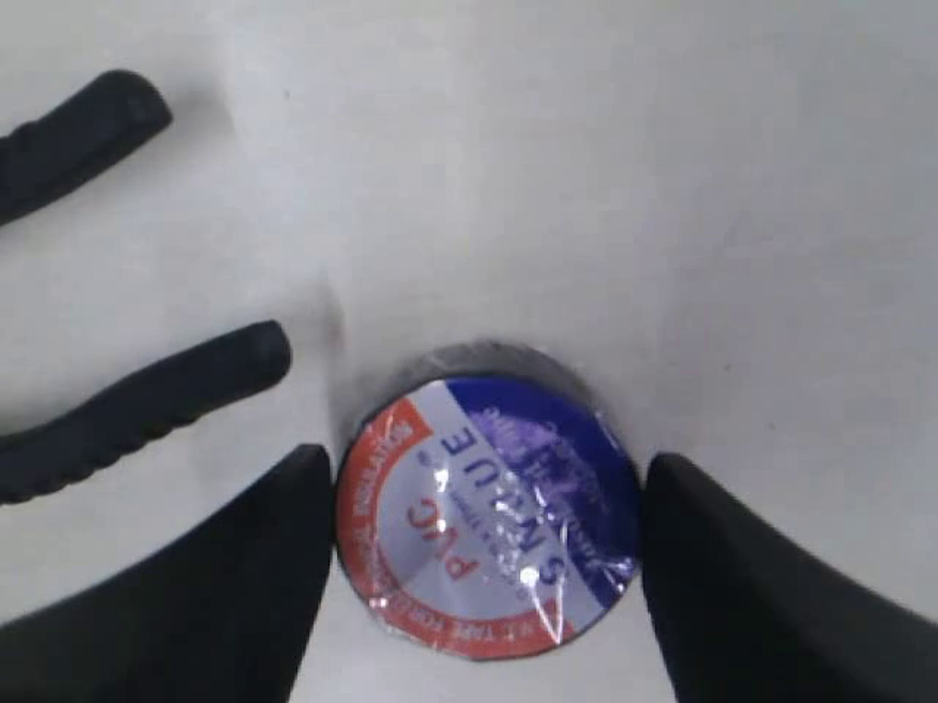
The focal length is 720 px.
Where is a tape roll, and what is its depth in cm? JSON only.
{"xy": [487, 511], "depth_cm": 12.0}
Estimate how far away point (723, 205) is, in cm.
12.2
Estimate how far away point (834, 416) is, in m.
0.13
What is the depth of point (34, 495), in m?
0.12
